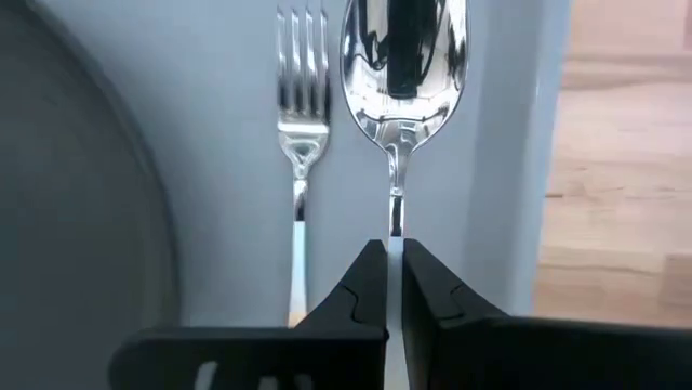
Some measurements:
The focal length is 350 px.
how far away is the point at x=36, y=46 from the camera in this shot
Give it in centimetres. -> About 14.5 centimetres
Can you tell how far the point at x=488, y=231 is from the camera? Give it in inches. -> About 6.1 inches
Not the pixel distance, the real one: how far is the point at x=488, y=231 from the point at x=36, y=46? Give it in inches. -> About 8.2 inches
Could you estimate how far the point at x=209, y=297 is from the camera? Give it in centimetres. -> About 16.0 centimetres
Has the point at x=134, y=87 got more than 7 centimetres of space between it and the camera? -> Yes
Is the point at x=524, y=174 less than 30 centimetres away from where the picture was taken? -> Yes
